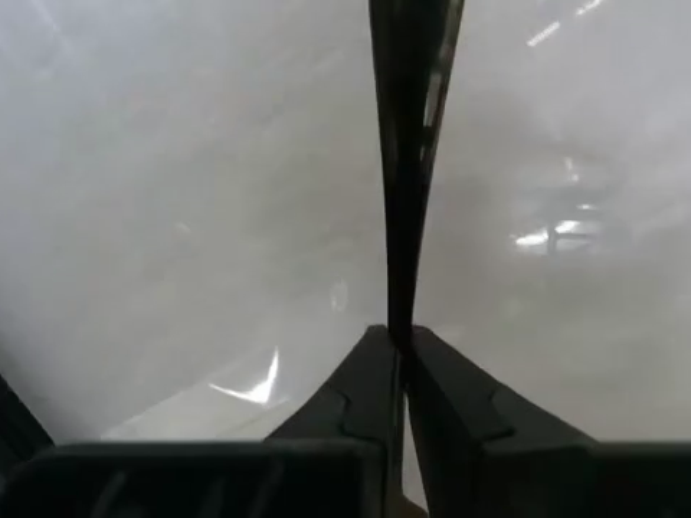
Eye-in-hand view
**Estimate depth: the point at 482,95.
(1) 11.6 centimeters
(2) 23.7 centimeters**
1

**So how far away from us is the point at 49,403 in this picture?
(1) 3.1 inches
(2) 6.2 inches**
2

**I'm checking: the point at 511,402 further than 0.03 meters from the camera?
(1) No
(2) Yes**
2

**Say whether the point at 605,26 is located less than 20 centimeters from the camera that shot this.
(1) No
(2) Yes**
2

